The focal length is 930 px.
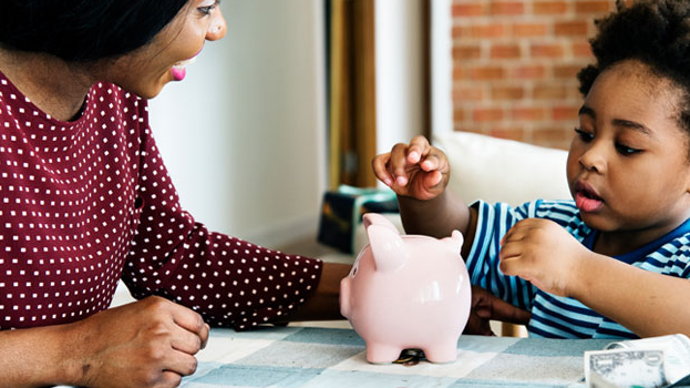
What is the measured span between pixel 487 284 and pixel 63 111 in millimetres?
647

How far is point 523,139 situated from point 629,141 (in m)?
3.63

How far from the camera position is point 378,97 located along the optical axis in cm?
489

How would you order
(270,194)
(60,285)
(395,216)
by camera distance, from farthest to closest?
(270,194), (395,216), (60,285)

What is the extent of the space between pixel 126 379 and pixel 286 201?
3877 millimetres

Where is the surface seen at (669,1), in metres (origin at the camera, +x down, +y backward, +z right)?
(-0.25, -1.22, 0.42)

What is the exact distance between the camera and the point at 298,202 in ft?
16.0

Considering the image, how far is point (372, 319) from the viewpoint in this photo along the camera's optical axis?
0.94 m

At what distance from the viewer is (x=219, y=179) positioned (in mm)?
3855

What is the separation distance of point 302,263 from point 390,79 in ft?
12.5

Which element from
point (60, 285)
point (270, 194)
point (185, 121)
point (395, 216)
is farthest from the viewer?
point (270, 194)

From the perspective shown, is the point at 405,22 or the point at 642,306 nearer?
the point at 642,306

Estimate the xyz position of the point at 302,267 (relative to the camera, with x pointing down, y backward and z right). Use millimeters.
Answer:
(95, -1197, -54)

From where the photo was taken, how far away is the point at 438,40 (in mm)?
4720

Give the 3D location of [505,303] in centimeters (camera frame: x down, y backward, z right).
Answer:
(15, -127, 22)

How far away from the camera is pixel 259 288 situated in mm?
1169

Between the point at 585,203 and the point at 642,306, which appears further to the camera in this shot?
the point at 585,203

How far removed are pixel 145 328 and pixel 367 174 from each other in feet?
14.0

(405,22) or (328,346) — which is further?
(405,22)

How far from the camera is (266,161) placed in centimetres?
440

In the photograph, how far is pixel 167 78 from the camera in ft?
3.55

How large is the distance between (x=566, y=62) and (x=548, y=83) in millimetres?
132

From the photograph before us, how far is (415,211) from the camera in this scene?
1275 millimetres
